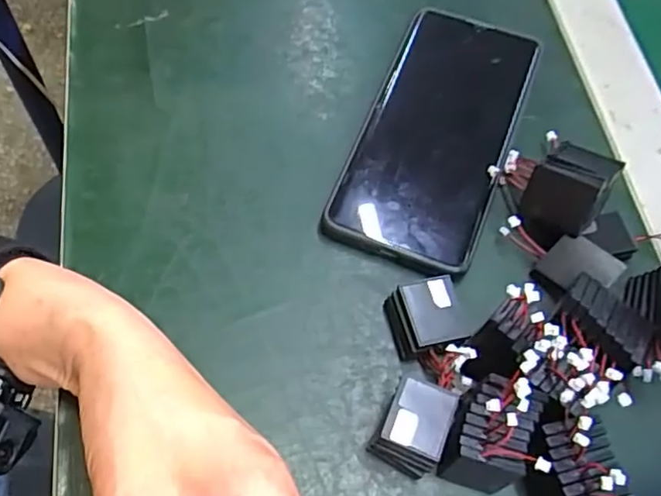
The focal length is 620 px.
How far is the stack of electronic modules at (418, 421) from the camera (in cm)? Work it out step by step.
Edge pixels: (439, 386), (395, 469)
Physical span parallel to the image plane ≈ 4.0 cm
Apparent span = √((439 − 395)² + (469 − 386)²) = 94 px
Depth = focal length × physical span / apparent span = 620 × 4.0 / 94 = 26.4 cm
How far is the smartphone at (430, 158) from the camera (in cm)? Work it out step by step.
Edge pixels: (470, 18), (389, 258)
Physical span parallel to the image plane ≈ 13.7 cm
Apparent span = √((470 − 389)² + (258 − 18)²) = 253 px
Depth = focal length × physical span / apparent span = 620 × 13.7 / 253 = 33.6 cm
